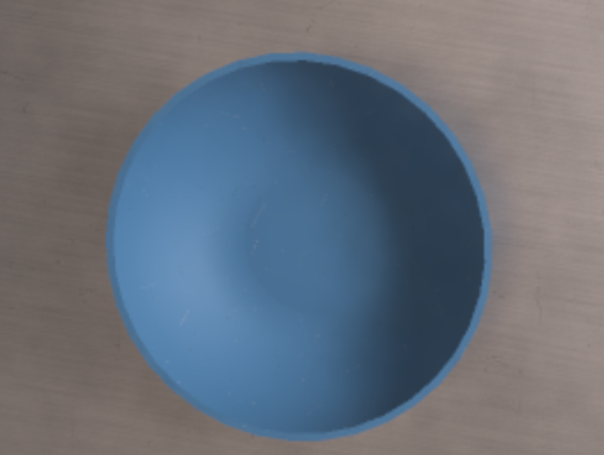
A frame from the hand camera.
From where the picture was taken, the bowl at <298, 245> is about 42.7 cm away.
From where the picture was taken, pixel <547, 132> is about 40.5 cm away.
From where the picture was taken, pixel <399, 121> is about 39.5 cm away.
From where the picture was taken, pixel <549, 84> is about 40.3 cm away.
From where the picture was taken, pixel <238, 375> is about 41.9 cm away.
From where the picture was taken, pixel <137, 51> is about 43.8 cm away.
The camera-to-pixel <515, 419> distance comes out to 41.7 cm.
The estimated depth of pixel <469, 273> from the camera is 38.9 cm.
